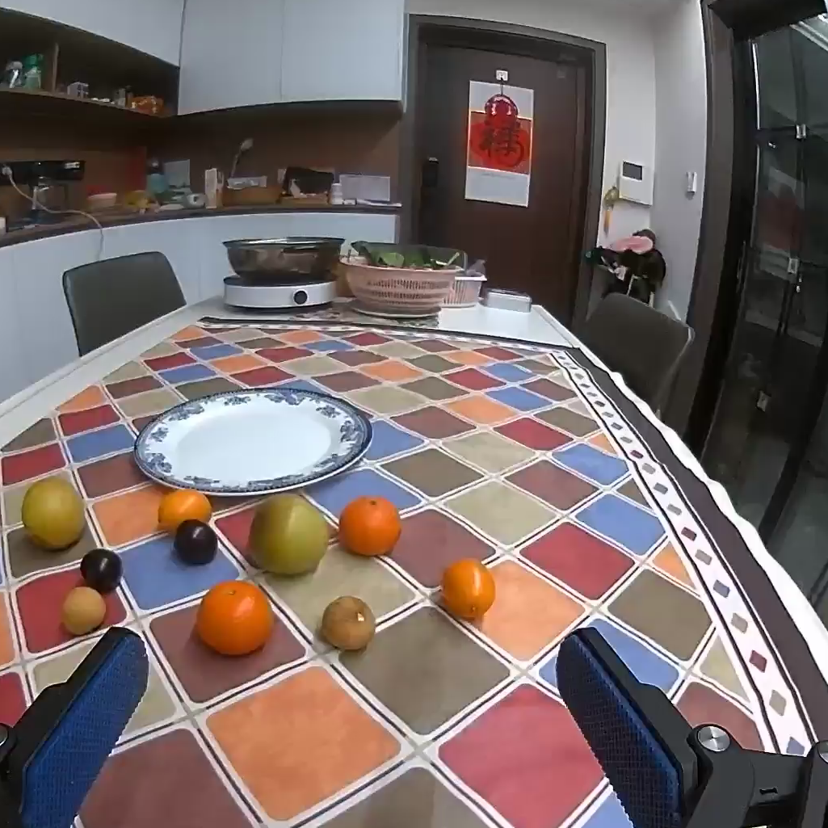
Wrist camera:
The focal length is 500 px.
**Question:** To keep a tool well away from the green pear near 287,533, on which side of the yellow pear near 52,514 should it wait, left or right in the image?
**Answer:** Left.

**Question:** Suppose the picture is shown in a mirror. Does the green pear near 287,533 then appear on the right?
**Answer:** Yes.

